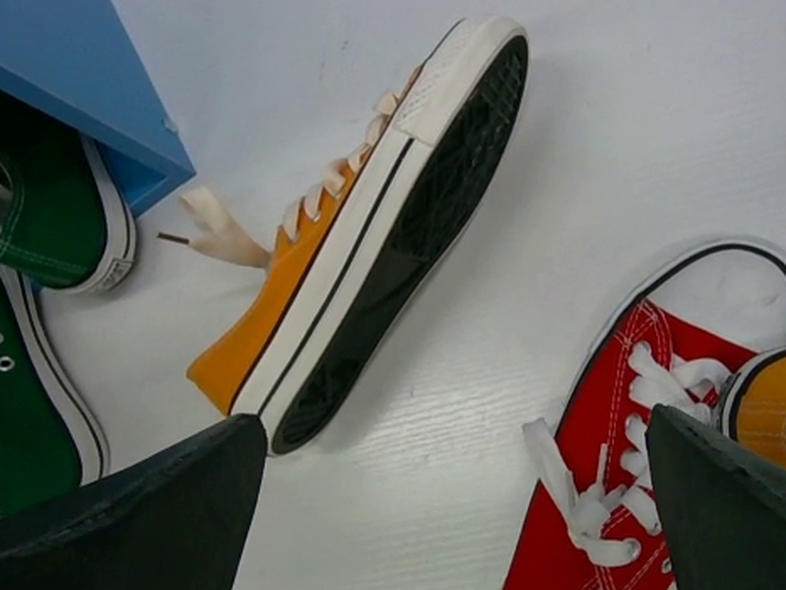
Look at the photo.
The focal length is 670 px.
[INFO] the orange shoe at <366, 233> left-right offset: 4.3 centimetres left
[INFO] the green shoe at <53, 216> distance from lens: 36.6 centimetres
[INFO] the red shoe at <587, 580> L/R: right
